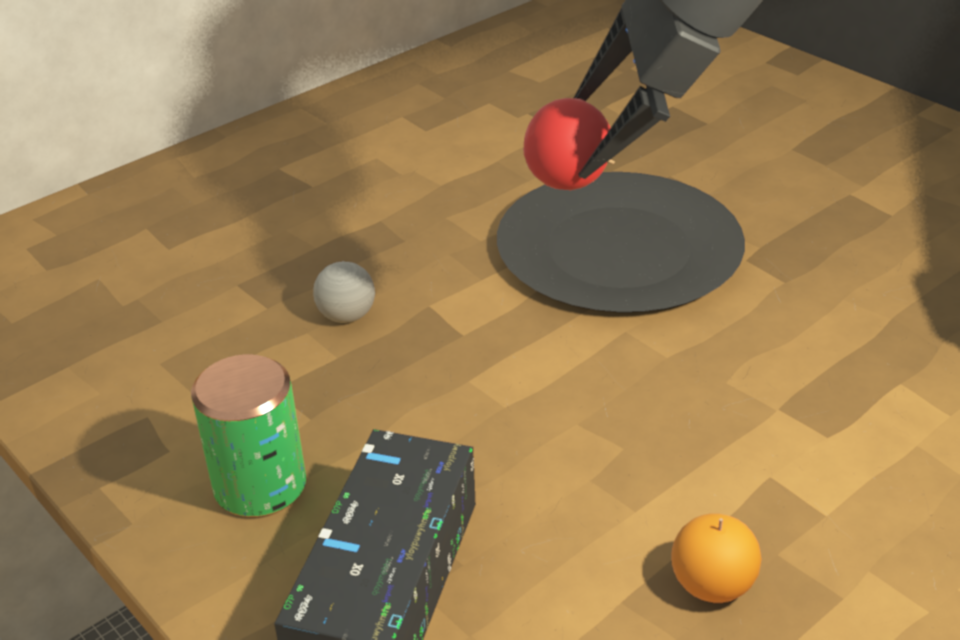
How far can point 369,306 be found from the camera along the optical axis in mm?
1141

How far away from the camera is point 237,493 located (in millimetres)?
946

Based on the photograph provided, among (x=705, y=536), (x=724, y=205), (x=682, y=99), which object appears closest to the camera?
(x=705, y=536)

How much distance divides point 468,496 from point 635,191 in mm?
483

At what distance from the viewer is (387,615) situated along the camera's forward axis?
2.648 ft

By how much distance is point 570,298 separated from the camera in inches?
45.38

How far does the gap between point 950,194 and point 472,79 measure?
1.904ft

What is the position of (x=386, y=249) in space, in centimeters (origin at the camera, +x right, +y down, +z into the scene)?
(-9.4, -7.1, 125.0)

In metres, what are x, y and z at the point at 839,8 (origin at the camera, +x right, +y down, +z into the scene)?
(0.436, -0.378, 1.501)

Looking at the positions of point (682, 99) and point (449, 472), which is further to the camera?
point (682, 99)

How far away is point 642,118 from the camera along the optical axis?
82.3cm

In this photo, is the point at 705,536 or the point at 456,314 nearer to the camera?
the point at 705,536

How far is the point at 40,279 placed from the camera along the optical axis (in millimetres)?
1226

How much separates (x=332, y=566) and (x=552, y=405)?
28.7cm

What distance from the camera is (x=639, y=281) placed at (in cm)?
118.8

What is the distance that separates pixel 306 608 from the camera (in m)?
0.81

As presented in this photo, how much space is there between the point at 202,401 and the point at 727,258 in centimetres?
54.2
